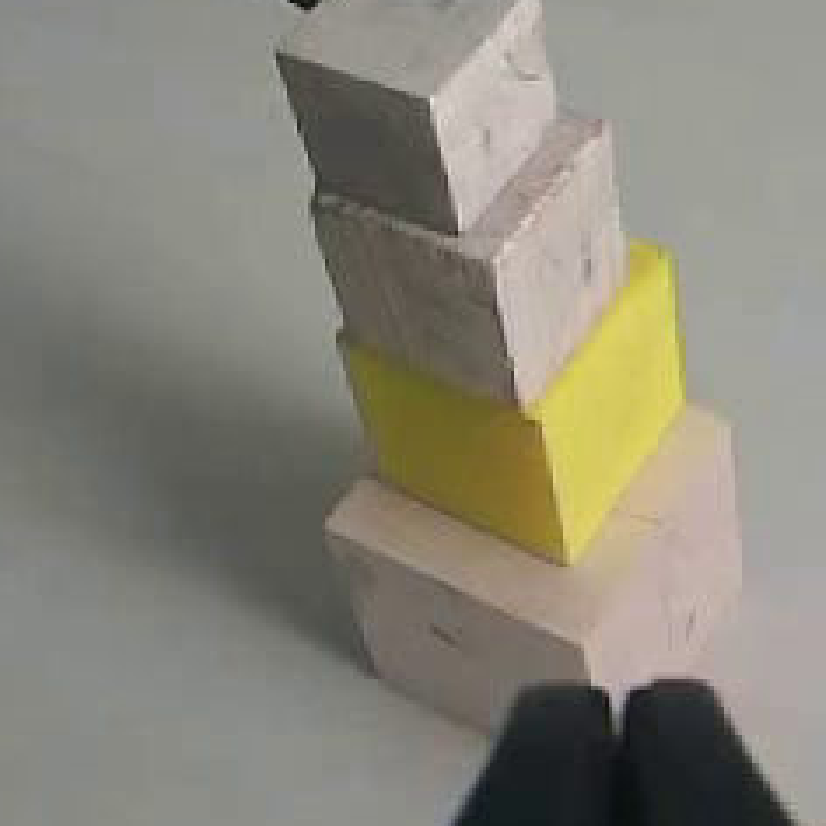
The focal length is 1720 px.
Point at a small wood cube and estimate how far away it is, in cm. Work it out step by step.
Pixel: (418, 75)
Opposite edges: (285, 39), (547, 127)
Apparent size = sqrt((547 - 285)^2 + (127 - 39)^2) = 276 px
Physical size: about 5.9 cm
Depth = focal length * physical size / apparent size = 1720 * 5.9 / 276 = 36.8 cm
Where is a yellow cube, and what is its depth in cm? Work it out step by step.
Pixel: (537, 477)
Opposite edges: (379, 473), (682, 376)
Apparent size = sqrt((682 - 379)^2 + (473 - 376)^2) = 318 px
Physical size: about 8.3 cm
Depth = focal length * physical size / apparent size = 1720 * 8.3 / 318 = 44.9 cm
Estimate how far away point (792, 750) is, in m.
0.486
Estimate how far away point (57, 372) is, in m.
0.624
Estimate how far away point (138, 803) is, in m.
0.502
